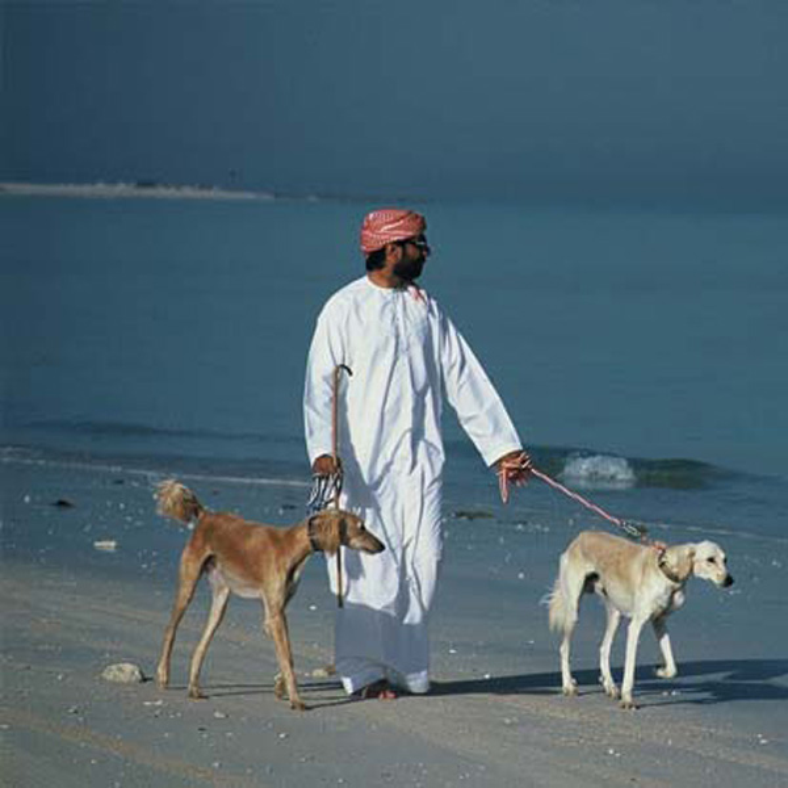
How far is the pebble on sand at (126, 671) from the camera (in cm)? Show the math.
Opposite edges: (100, 675), (144, 673)
Physical size ≈ 18.4 cm
Apparent size = √((144 − 100)² + (675 − 673)²) = 44 px
Focal length ≈ 3940 px
Distance = focal length × physical size / apparent size = 3940 × 18.4 / 44 = 1647.6 cm
